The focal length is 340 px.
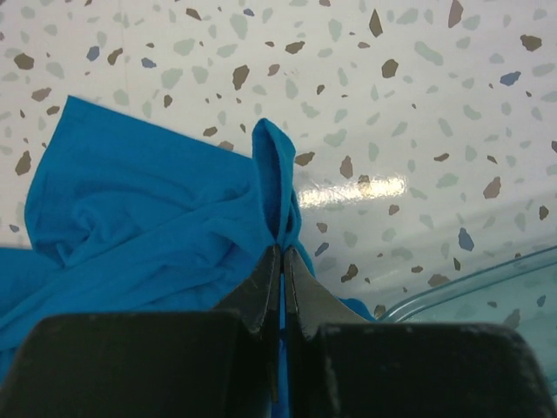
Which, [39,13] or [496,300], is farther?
[39,13]

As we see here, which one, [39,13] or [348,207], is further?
[39,13]

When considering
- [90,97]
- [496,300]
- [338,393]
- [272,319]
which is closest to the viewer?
[338,393]

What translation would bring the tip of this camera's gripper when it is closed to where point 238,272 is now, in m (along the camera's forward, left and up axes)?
(0.157, 0.040, -0.034)

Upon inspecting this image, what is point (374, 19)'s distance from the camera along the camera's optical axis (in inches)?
12.65

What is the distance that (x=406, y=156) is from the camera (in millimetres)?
315

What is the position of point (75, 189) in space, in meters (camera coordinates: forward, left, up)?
(0.320, 0.198, 0.024)

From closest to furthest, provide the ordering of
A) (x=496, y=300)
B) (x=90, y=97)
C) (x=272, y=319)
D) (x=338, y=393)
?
1. (x=338, y=393)
2. (x=272, y=319)
3. (x=496, y=300)
4. (x=90, y=97)

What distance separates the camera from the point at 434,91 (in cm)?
31.6

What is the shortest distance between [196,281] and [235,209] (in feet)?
0.240

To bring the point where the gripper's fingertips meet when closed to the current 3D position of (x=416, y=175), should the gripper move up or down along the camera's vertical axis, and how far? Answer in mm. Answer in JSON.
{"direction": "up", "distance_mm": 54}

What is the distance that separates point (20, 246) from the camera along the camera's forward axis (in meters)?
0.329

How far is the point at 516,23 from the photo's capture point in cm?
31.5

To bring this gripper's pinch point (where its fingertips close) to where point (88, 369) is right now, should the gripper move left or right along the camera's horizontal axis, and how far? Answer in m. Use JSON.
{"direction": "left", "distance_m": 0.016}

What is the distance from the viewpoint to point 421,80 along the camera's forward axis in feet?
1.039

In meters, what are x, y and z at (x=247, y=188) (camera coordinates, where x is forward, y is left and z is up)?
(0.312, 0.034, 0.024)

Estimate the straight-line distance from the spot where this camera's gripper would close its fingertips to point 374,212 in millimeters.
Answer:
185

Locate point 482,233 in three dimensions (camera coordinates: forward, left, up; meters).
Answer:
(0.309, -0.179, -0.018)

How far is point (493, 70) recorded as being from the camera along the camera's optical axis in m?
0.314

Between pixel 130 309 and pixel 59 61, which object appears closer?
pixel 130 309

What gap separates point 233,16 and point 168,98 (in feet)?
0.334

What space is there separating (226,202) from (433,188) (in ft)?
0.620

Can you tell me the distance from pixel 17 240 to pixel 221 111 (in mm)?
235

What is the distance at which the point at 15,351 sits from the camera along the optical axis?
0.316 metres

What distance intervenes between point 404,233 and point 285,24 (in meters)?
0.227

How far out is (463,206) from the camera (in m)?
0.310

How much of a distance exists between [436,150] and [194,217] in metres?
0.229
